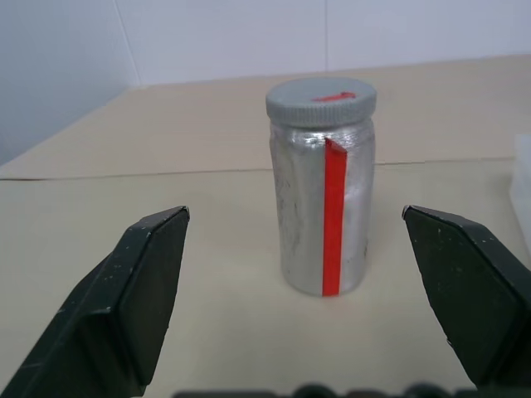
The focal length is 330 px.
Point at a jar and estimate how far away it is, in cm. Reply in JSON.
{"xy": [323, 207], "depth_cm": 15.4}
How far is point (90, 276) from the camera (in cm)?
6.4
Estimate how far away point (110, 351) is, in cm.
6.1
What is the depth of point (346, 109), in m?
0.14
